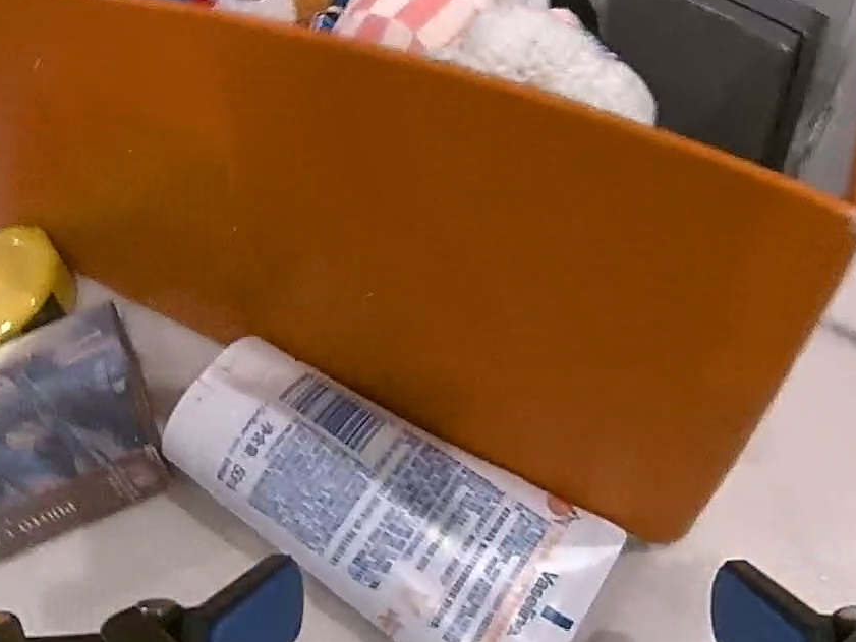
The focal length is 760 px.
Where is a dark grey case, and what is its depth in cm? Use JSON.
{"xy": [718, 49], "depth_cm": 22.8}
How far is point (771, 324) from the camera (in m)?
0.123
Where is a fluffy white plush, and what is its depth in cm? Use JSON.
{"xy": [565, 59], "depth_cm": 19.6}
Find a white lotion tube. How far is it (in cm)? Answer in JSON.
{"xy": [392, 507], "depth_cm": 17.9}
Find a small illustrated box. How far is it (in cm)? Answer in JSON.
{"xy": [15, 435], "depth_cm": 17.5}
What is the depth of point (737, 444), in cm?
15.2
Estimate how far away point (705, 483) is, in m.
0.167
